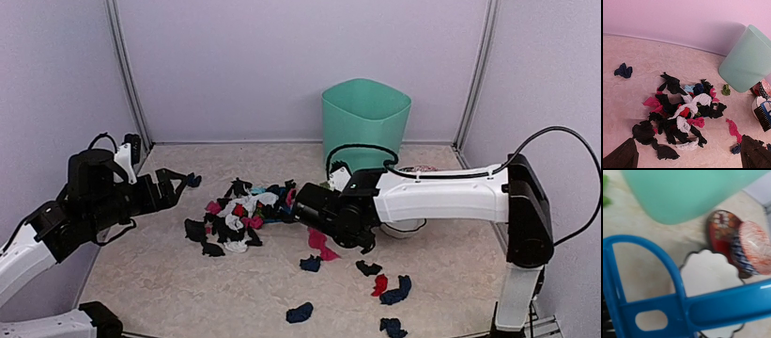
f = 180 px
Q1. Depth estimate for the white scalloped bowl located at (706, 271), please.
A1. It's roughly 0.302 m from the lens.

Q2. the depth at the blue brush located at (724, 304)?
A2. Somewhere near 0.085 m.

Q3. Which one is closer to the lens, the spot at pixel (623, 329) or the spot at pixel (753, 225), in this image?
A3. It's the spot at pixel (623, 329).

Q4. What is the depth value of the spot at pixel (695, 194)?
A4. I'd say 0.223 m.

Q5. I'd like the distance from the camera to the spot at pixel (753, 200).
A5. About 0.578 m from the camera.

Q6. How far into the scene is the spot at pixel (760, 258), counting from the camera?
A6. Maybe 0.365 m.

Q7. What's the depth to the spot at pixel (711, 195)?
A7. Somewhere near 0.228 m.

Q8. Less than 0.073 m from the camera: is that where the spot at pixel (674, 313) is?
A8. No.

